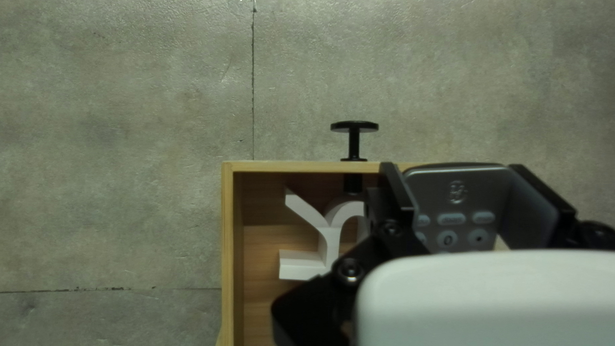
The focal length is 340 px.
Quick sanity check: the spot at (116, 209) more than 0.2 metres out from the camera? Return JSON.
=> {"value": true}
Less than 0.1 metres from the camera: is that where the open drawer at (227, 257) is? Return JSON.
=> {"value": false}
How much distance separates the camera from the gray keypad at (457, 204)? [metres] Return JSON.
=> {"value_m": 0.150}
